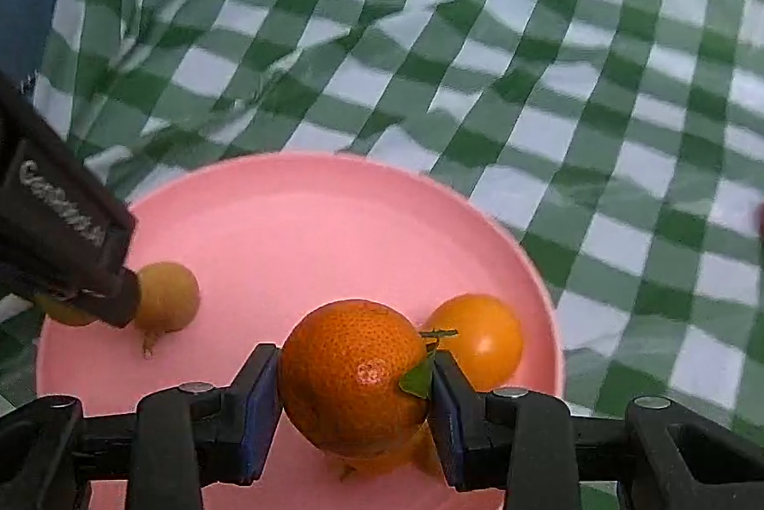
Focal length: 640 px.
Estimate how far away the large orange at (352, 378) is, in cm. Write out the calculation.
Real size ≈ 3.4 cm
Opposite edges: (352, 300), (352, 458)
Apparent size = 458 − 300 = 158 px
Depth = focal length × real size / apparent size = 640 × 3.4 / 158 = 13.8 cm
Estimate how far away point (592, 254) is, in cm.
29.6
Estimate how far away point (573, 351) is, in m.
0.26
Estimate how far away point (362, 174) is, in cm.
29.9
